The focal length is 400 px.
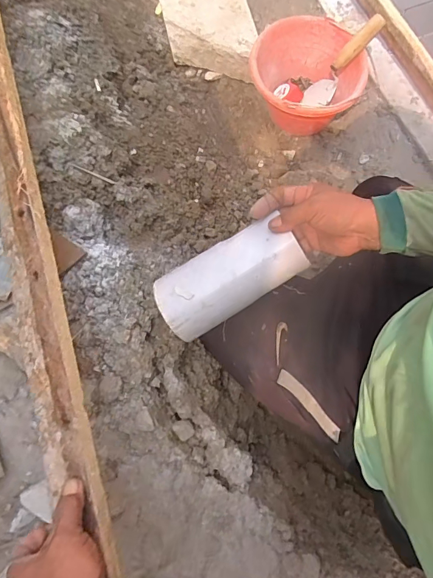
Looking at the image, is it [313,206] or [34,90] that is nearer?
[313,206]

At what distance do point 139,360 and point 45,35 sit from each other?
2.124 ft

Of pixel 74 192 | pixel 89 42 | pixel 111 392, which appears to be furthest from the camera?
pixel 89 42

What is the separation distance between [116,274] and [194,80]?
1.864ft

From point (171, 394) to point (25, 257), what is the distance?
27.9cm

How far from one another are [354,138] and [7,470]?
89.3 centimetres

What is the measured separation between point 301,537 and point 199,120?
2.678 feet

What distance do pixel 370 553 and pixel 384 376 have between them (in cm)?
37.6

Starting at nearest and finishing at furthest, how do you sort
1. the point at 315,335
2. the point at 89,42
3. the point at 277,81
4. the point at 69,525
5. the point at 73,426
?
the point at 69,525
the point at 73,426
the point at 315,335
the point at 89,42
the point at 277,81

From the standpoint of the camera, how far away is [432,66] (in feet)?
2.577

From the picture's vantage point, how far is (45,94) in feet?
2.366

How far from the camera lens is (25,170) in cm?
59.4

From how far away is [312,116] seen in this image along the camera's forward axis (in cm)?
76.2

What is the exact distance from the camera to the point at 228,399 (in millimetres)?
718

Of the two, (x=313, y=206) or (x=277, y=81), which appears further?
(x=277, y=81)

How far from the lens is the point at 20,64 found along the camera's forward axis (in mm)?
753

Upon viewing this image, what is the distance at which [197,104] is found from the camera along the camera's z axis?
92.4 cm

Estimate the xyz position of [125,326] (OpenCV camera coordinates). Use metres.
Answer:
(-0.133, 0.051, 0.639)

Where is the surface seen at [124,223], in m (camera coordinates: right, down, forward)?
(-0.163, -0.123, 0.743)

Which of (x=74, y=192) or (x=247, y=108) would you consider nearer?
(x=74, y=192)

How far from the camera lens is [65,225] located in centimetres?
68.9

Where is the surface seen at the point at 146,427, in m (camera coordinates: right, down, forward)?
(-0.095, 0.192, 0.621)

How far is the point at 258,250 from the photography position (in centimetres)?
49.2
